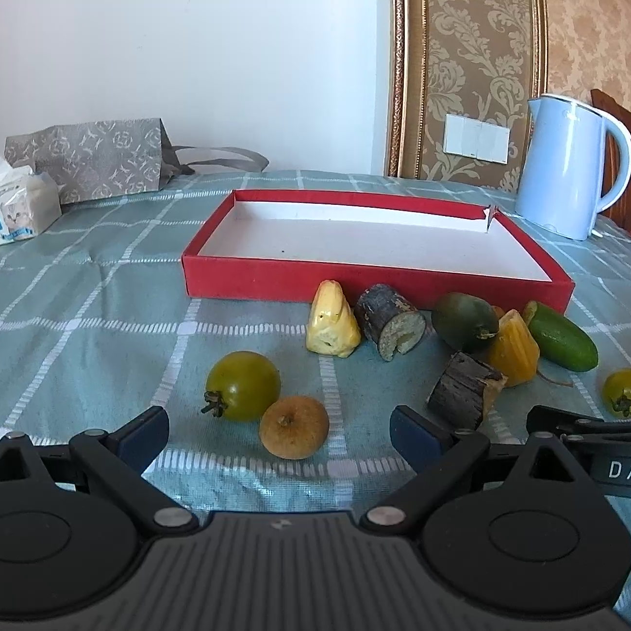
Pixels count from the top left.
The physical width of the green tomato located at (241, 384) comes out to 3.4 centimetres.
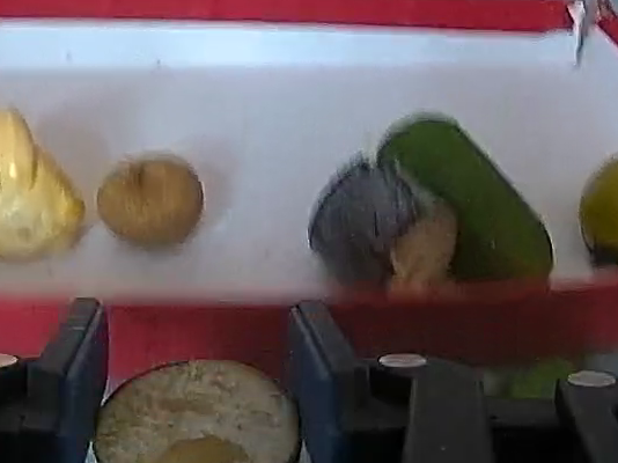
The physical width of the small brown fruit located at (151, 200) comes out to 3.0 centimetres.
